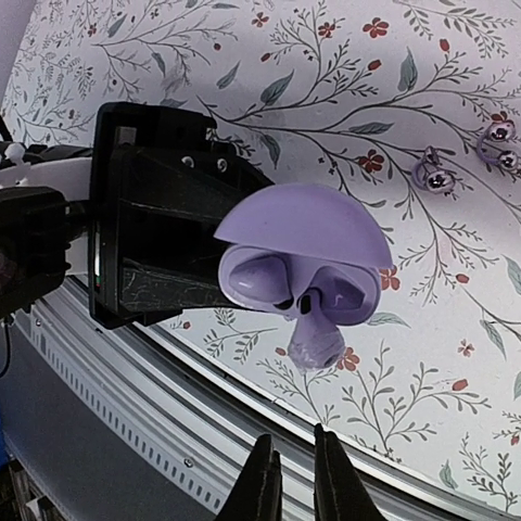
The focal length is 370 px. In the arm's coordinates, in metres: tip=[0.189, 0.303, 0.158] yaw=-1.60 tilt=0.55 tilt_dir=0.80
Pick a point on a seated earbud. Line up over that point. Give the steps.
Seated earbud: pixel (503, 130)
Going straight down, the gripper lands at: (392, 320)
Gap right in the picture ≈ 0.072 m
Gap up in the picture ≈ 0.115 m
Picture right, in the arm's axes = (cos(yaw), sin(yaw)) = (cos(-1.60), sin(-1.60)) = (-0.029, -1.000)
Picture up, in the arm's axes = (-sin(yaw), cos(yaw)) = (1.000, -0.029)
Move = gap right × picture right + gap up × picture up = 0.072 × (-0.029, -1.000) + 0.115 × (1.000, -0.029) = (0.113, -0.075) m
Goal = tip + move = (0.189, 0.303) + (0.113, -0.075) = (0.302, 0.228) m
Length of the move = √(0.113² + (-0.075)²) = 0.136 m
Lined up before moving (within 0.02 m)? 0.136 ≥ 0.02, so no
